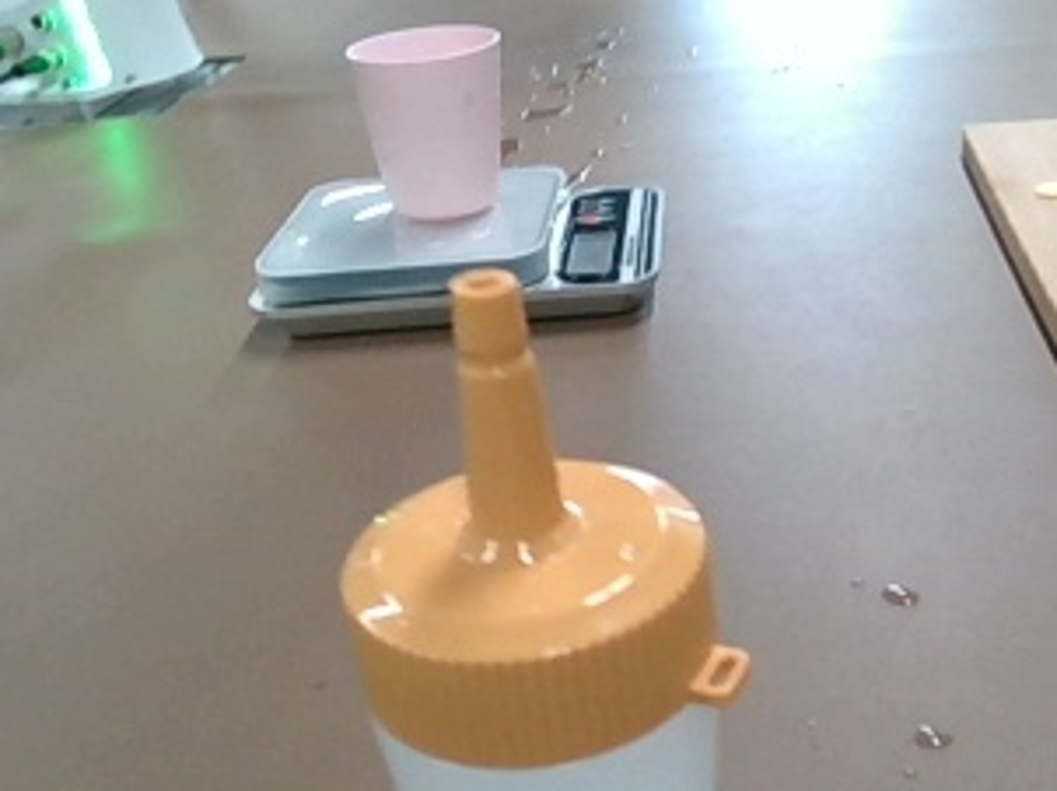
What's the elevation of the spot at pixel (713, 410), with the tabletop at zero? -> around 0 mm
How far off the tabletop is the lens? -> around 261 mm
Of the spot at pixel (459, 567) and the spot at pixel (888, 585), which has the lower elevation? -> the spot at pixel (888, 585)
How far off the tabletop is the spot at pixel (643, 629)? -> around 155 mm
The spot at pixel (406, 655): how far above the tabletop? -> around 155 mm
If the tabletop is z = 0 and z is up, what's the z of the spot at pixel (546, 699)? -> around 150 mm
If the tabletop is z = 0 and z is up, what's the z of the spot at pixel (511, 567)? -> around 161 mm
